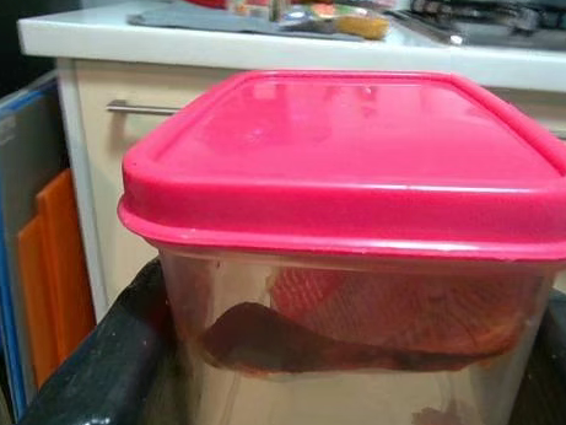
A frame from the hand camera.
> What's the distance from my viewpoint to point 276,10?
66.2cm
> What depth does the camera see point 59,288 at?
66.3cm
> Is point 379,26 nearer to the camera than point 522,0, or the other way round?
Point 379,26
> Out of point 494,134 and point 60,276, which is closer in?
Point 494,134
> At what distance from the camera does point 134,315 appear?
7.2cm
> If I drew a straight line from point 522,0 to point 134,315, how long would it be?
101.5cm
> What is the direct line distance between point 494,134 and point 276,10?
63.5cm
